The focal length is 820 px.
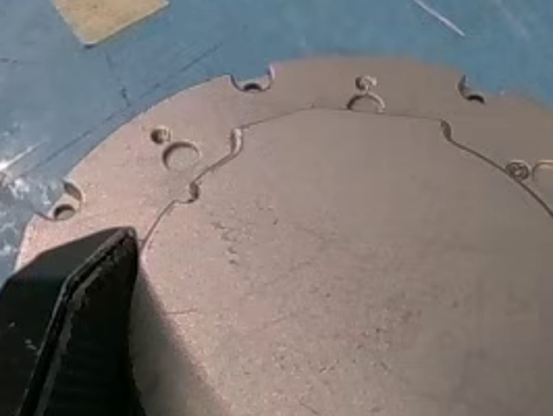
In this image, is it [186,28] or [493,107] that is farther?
[186,28]

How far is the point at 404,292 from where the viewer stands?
3.72 inches

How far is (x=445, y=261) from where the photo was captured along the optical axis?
0.10 metres

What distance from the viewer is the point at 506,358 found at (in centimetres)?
9.0

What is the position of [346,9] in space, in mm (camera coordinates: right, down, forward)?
(17, -48, 196)

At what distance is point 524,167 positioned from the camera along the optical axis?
0.368 feet

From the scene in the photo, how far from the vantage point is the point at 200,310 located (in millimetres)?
94

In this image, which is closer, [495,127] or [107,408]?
[107,408]

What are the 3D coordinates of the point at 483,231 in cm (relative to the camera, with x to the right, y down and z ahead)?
(2.5, 0.3, 9.9)

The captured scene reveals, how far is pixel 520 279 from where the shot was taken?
9.5 centimetres

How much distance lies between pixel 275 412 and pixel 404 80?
2.22 inches

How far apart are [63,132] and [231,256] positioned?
0.11 metres

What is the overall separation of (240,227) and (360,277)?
16 millimetres

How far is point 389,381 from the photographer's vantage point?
0.290ft

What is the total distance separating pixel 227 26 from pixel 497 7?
6.5 centimetres

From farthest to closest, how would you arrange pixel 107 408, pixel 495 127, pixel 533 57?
pixel 533 57 > pixel 495 127 > pixel 107 408

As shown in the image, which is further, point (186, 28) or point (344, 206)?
point (186, 28)

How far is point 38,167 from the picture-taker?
0.19 m

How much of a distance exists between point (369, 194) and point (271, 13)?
110 millimetres

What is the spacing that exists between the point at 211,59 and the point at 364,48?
3.7cm

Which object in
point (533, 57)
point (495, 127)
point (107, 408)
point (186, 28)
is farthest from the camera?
point (186, 28)

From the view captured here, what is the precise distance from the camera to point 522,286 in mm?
95

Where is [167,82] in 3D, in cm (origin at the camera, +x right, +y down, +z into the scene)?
(-2.6, -3.0, 19.5)
